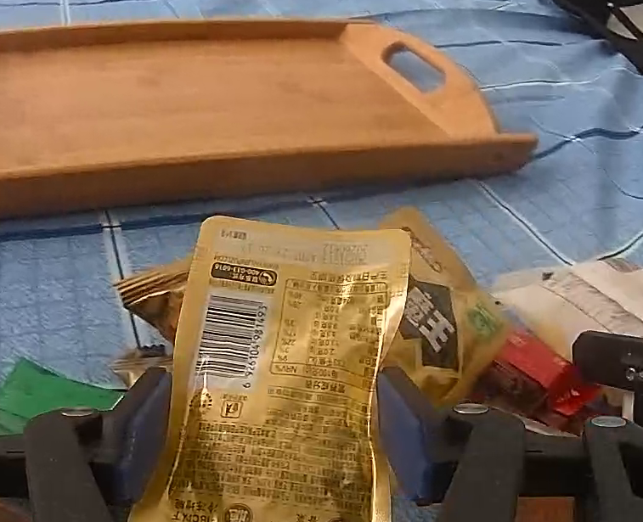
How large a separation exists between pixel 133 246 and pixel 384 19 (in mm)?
456

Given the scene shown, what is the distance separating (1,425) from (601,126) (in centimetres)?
46.1

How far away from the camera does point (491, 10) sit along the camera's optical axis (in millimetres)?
706

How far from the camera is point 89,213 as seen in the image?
11.82 inches

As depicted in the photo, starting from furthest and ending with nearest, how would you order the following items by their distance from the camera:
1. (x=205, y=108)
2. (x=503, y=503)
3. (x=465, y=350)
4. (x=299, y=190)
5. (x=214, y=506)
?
(x=205, y=108)
(x=299, y=190)
(x=465, y=350)
(x=214, y=506)
(x=503, y=503)

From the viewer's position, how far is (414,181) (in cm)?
36.8

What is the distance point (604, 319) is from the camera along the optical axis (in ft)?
0.761

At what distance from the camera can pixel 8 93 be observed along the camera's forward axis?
0.389m

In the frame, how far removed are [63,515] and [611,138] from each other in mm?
477

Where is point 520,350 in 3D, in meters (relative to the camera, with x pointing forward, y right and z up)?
(0.223, 0.073, -0.033)

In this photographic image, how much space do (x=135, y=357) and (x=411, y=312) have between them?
0.107 metres

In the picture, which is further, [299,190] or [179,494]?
[299,190]

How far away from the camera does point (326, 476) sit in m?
0.142

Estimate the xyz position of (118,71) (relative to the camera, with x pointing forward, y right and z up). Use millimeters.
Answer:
(433, -148, 138)

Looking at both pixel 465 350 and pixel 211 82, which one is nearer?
pixel 465 350

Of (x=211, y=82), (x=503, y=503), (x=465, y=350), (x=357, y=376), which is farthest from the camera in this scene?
(x=211, y=82)

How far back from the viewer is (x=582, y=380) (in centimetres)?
21.3

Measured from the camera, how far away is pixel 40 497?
0.072 meters

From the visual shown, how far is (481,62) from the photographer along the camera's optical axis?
56.0 centimetres

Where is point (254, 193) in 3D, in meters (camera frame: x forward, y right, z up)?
(0.331, -0.035, 0.035)

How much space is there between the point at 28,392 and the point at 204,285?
7.2cm

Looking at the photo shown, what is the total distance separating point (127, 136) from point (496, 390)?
25.5cm

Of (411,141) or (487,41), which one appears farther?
(487,41)
